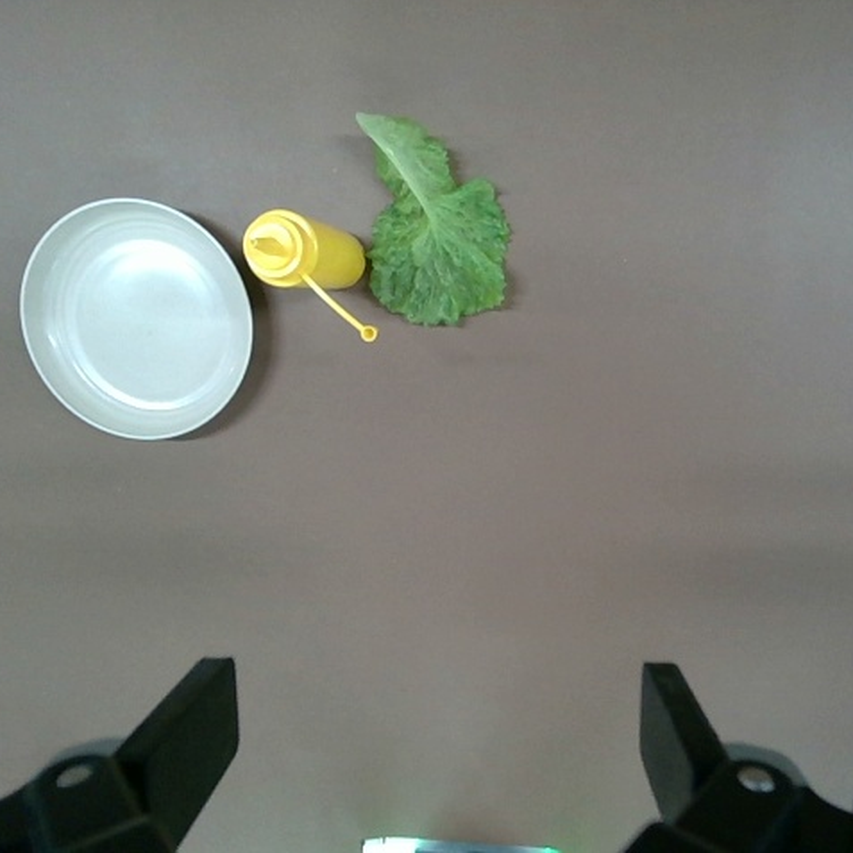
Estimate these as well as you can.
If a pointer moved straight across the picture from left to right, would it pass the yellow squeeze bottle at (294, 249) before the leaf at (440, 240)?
yes
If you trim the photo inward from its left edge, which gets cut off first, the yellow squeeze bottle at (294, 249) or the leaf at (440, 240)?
the yellow squeeze bottle
